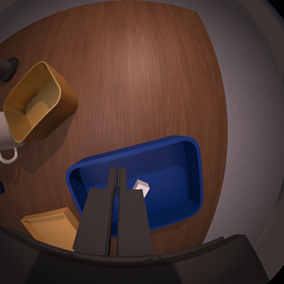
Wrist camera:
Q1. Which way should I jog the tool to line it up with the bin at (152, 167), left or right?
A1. right

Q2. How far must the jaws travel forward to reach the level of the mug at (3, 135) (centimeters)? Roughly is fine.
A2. 6 centimeters

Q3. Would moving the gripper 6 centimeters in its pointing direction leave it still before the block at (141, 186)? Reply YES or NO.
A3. YES

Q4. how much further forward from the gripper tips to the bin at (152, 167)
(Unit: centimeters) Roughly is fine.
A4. 12 centimeters

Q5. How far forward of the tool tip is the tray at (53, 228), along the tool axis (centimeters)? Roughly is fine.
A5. 6 centimeters

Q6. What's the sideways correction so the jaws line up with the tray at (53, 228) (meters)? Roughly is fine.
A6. left by 0.22 meters

